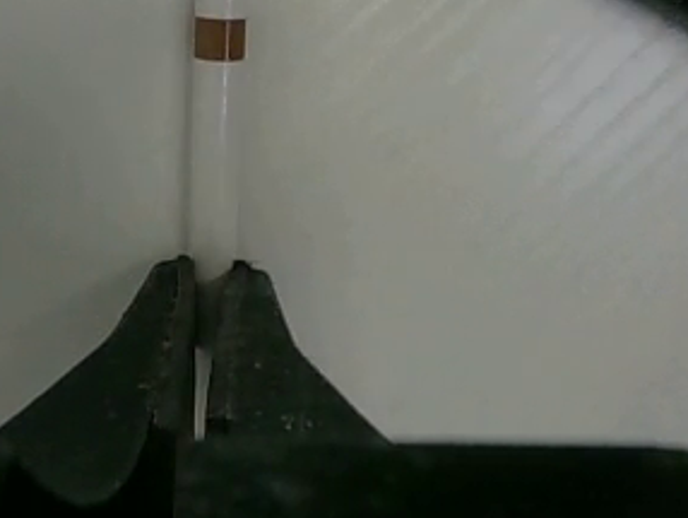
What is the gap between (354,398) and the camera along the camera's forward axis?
0.16 metres

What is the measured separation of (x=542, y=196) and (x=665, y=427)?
51mm

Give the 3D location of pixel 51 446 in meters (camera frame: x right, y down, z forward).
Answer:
(-0.024, 0.015, 0.078)

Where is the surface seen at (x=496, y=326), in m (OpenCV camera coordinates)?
(0.025, 0.011, 0.161)

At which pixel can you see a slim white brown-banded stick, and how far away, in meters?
(217,119), 0.137 meters

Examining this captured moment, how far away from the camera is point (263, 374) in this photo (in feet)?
0.32

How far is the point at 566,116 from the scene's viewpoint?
0.489ft

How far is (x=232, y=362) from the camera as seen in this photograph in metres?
0.10

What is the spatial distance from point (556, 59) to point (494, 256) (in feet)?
0.11

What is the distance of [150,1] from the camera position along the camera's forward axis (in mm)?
131

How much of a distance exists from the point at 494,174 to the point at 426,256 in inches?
0.66

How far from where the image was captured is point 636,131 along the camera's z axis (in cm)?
15.2

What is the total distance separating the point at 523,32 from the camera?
0.468ft

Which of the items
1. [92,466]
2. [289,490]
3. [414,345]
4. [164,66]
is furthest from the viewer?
[414,345]

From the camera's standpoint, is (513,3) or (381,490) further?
(513,3)

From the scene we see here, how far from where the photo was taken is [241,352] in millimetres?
104

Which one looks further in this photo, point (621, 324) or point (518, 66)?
point (621, 324)

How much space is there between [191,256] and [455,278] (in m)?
0.04
